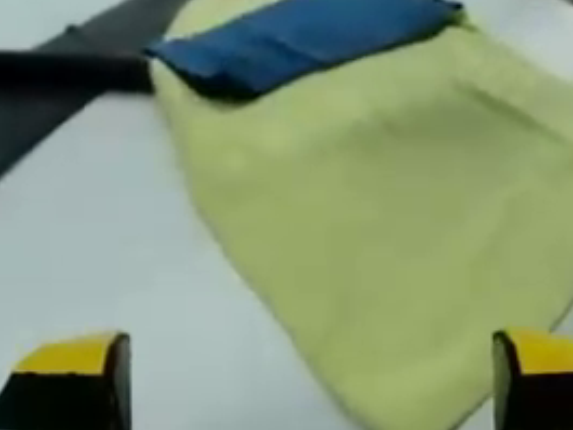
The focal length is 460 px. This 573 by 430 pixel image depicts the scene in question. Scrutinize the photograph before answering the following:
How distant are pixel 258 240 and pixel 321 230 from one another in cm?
3.3

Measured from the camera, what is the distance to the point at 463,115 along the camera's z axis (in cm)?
31.2

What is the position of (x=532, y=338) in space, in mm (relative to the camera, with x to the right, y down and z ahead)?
(60, 33, 99)

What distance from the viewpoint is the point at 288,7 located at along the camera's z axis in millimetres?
380

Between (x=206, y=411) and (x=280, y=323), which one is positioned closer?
(x=206, y=411)

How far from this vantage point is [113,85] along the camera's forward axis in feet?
0.926

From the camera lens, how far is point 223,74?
0.282 m

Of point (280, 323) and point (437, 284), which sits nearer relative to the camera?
point (280, 323)

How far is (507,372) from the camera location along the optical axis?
9.1 cm

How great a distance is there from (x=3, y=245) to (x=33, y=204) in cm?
2.9

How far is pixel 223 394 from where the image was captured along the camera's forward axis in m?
0.173

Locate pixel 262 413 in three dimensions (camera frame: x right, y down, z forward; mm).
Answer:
(-10, 79, 170)

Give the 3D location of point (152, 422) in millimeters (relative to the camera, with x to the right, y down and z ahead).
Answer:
(-52, 82, 161)

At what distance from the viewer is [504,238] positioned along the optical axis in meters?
0.242

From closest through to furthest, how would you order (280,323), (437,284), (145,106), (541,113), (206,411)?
(206,411) < (280,323) < (437,284) < (145,106) < (541,113)

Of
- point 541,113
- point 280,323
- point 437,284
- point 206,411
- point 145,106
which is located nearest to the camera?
point 206,411

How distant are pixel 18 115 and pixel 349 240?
0.708 feet

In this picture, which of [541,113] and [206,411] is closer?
[206,411]

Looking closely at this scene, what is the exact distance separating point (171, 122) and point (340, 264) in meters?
0.129

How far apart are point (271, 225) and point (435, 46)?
0.844ft

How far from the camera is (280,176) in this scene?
251 mm

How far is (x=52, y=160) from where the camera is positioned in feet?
0.777

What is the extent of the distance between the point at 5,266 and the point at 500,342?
20.6 centimetres
